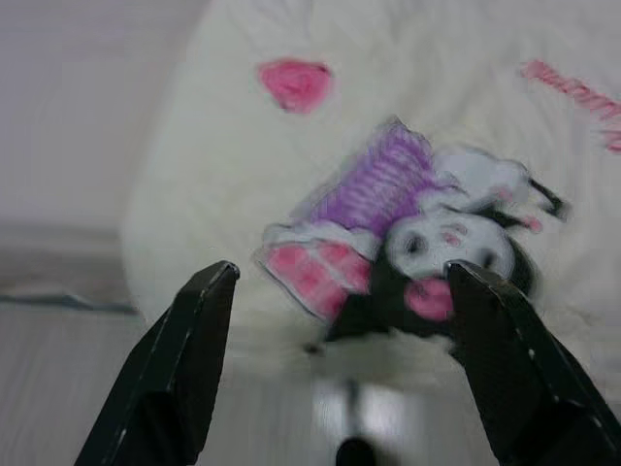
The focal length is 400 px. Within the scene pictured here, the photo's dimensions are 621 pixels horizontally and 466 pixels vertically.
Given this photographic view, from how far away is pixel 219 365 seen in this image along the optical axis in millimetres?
96

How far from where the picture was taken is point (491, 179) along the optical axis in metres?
0.34

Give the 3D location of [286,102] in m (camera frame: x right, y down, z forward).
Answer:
(-0.026, -0.120, 0.365)

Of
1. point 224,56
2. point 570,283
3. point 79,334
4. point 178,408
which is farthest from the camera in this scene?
point 79,334

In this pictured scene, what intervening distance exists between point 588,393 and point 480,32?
43.7 cm

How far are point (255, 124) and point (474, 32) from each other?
0.828ft

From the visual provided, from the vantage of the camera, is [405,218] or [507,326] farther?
[405,218]

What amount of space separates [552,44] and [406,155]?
0.21m

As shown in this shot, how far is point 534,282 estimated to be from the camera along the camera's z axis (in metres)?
0.33

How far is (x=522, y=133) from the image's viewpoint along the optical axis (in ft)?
1.18

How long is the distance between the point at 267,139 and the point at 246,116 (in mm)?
31

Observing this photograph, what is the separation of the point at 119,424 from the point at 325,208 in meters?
0.28

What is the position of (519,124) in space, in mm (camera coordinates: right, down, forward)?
(186, -99, 363)

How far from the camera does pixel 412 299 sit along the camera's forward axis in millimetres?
330

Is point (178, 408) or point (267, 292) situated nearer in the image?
point (178, 408)

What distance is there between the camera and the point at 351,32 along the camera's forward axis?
402 millimetres

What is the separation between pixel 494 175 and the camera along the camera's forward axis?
1.127 ft

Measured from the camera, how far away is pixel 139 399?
0.07 metres

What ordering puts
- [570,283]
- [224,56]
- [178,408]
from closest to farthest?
[178,408]
[570,283]
[224,56]

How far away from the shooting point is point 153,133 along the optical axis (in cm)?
36.4

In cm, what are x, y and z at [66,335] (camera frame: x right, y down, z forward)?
(-53.1, 21.7, 84.6)

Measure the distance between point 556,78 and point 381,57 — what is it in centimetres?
16.9

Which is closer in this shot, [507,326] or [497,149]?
[507,326]
